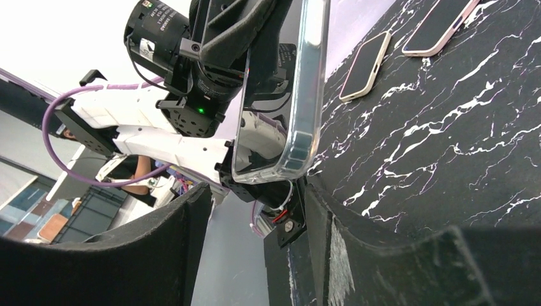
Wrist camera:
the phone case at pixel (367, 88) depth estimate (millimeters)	491
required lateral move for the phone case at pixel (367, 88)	right
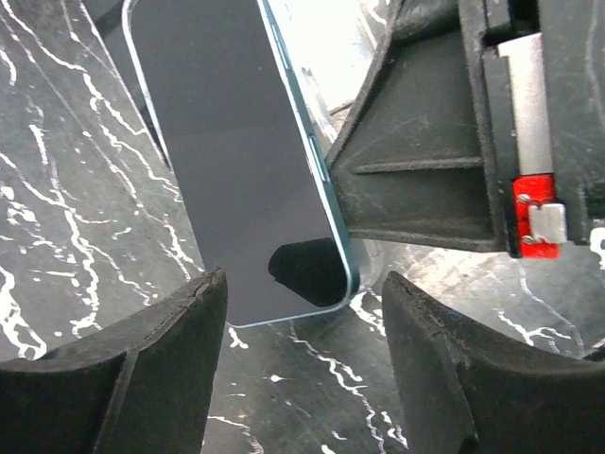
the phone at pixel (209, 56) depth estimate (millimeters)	153
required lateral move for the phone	left
